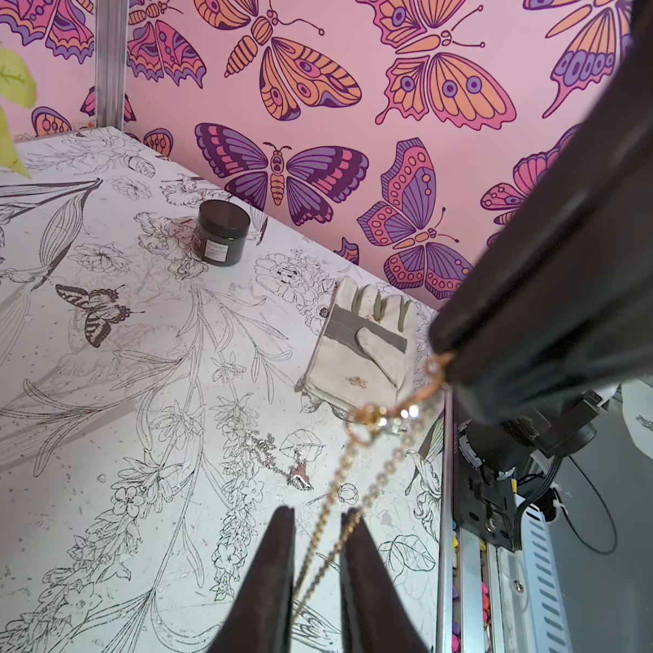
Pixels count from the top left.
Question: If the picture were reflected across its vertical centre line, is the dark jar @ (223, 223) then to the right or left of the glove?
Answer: right

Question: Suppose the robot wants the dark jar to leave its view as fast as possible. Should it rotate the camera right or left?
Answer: right

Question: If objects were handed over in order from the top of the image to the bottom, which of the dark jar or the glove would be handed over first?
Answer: the dark jar

